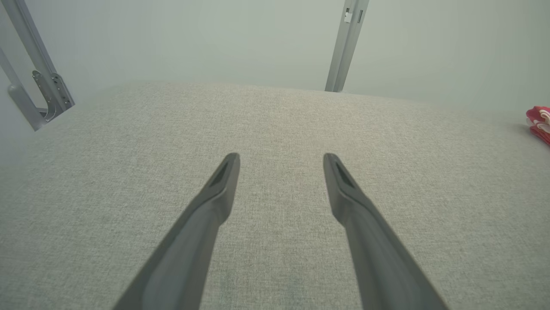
<question>Work out how far the surface at 363,28 is from the camera's viewpoint. Report lengths in cm. Number only.</question>
<answer>59.2</answer>
<question>What's the distance from my viewpoint to the surface at 290,294, in cm? Number only.</question>
<answer>14.9</answer>
<question>Report the depth value at the surface at 480,236. Report lengths in cm. Number only.</question>
<answer>18.9</answer>
